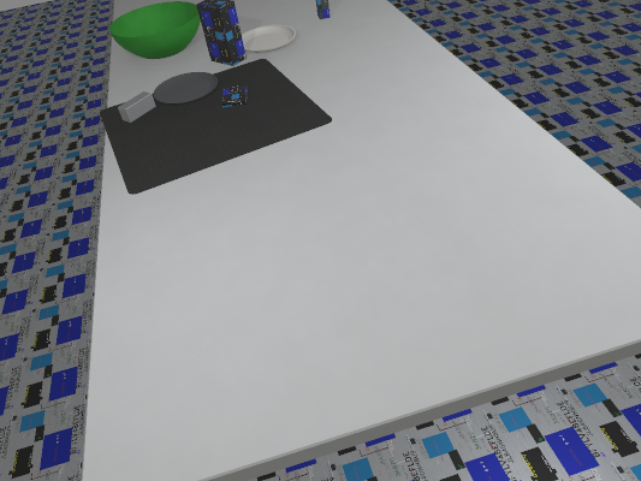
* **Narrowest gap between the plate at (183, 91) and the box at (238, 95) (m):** 0.020
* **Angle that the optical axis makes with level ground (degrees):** 43
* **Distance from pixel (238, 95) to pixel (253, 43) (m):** 0.270
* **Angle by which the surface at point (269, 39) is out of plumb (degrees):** 90
